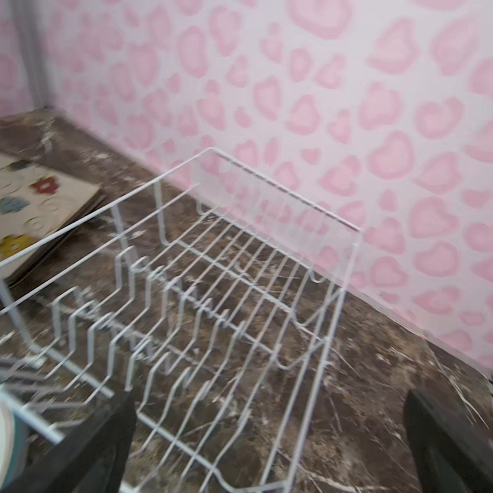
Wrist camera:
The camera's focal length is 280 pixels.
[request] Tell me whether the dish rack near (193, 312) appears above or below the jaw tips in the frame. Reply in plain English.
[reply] In the frame, the dish rack near (193, 312) is above the jaw tips.
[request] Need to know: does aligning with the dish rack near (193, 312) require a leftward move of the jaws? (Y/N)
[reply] Y
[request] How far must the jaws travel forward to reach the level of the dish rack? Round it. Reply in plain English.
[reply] The remaining forward travel before the fingers are even with the dish rack is 28 cm.
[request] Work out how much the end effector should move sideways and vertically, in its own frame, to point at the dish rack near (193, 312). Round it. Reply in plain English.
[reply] In the gripper's frame, pointing the fingers straight at the dish rack near (193, 312) calls for a shift of 12 cm to the left and 18 cm down.
